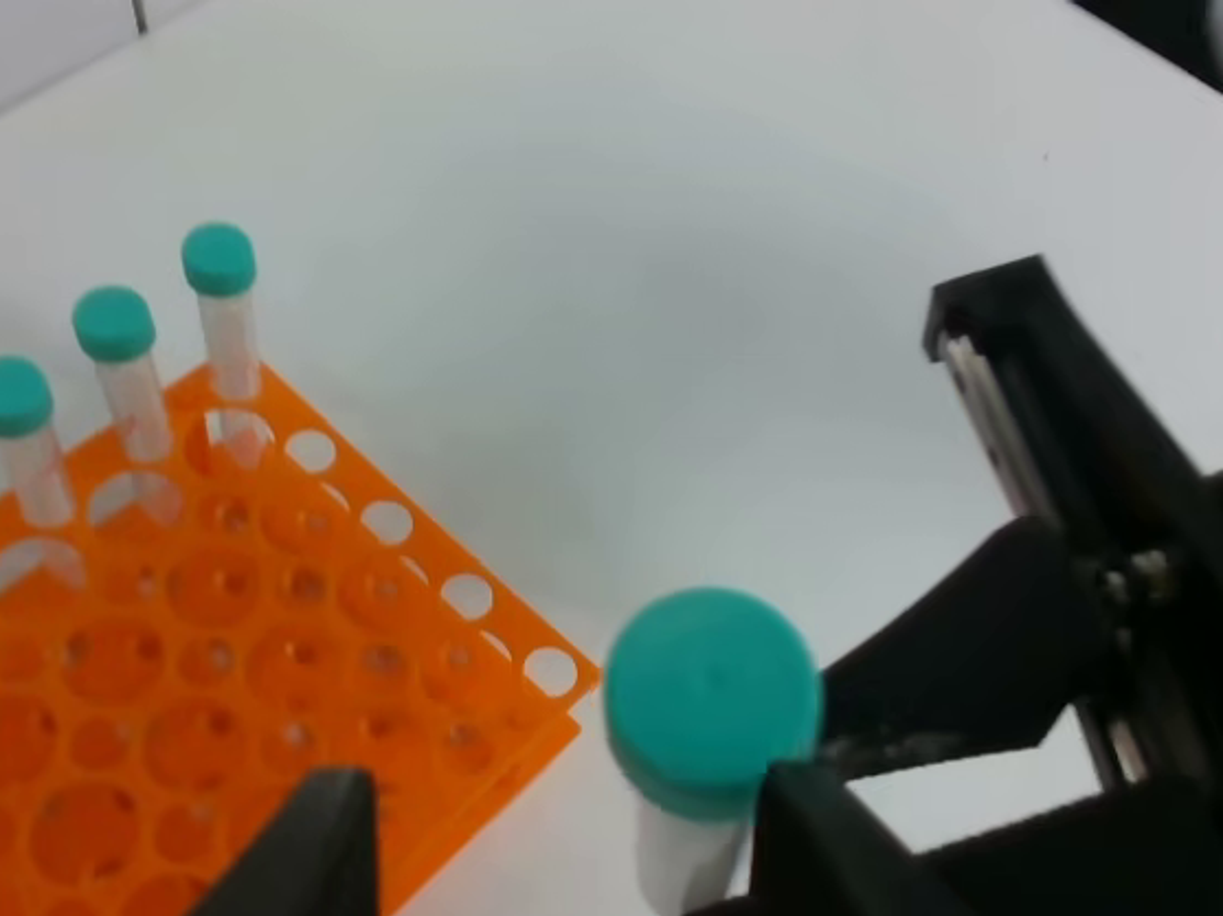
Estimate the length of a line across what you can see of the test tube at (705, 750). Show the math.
True size ≈ 1.8 cm
Edges: (619, 768), (817, 728)
Size in pixels = √((817 − 619)² + (768 − 728)²) = 202 px
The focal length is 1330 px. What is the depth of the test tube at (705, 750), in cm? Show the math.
Distance from the camera = focal length × true size ÷ size in pixels = 1330 × 1.8 ÷ 202 = 11.9 cm
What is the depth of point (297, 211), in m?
0.541
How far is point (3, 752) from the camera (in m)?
0.377
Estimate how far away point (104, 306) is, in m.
0.352
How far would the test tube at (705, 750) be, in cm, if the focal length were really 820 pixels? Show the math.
Distance from the camera = focal length × true size ÷ size in pixels = 820 × 1.8 ÷ 202 = 7.3 cm
